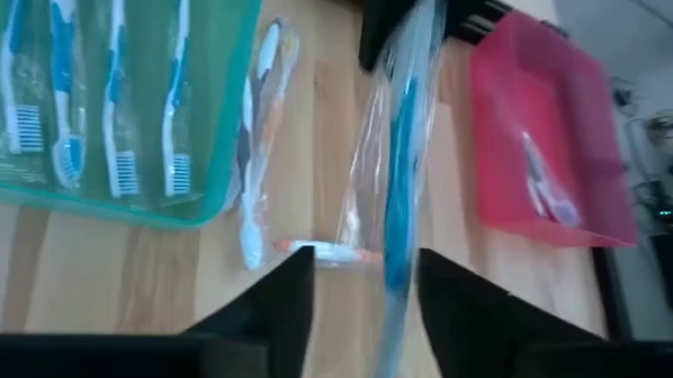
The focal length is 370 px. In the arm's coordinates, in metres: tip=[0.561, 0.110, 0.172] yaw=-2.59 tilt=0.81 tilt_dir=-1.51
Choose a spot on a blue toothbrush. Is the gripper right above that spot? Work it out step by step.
Blue toothbrush: pixel (68, 151)
Going straight down, the gripper lands at: (366, 261)
Gap right in the picture ≈ -0.113 m
Gap up in the picture ≈ 0.083 m
Picture right, in the arm's axes = (cos(yaw), sin(yaw)) = (cos(-2.59), sin(-2.59)) = (-0.852, -0.524)
Picture up, in the arm's axes = (-sin(yaw), cos(yaw)) = (0.524, -0.852)
Move = gap right × picture right + gap up × picture up = -0.113 × (-0.852, -0.524) + 0.083 × (0.524, -0.852) = (0.140, -0.012) m
Goal = tip + move = (0.561, 0.110) + (0.140, -0.012) = (0.701, 0.098) m
Length of the move = √(0.140² + (-0.012)²) = 0.141 m
Lined up (within 0.02 m)? 0.141 ≥ 0.02, so no
